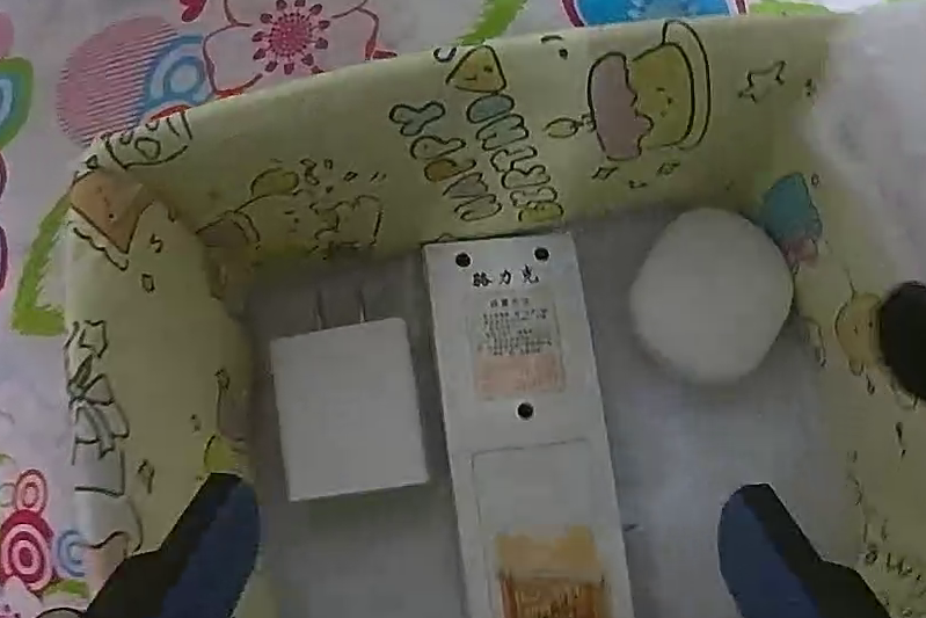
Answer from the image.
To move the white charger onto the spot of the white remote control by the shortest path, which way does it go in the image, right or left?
Right
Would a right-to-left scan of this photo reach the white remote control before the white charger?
Yes
